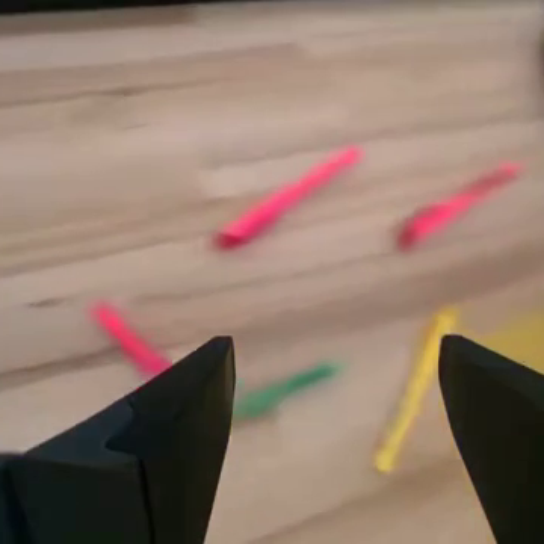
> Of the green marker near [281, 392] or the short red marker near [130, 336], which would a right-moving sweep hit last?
The green marker
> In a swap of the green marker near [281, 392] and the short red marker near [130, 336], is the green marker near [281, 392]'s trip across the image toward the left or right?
Left
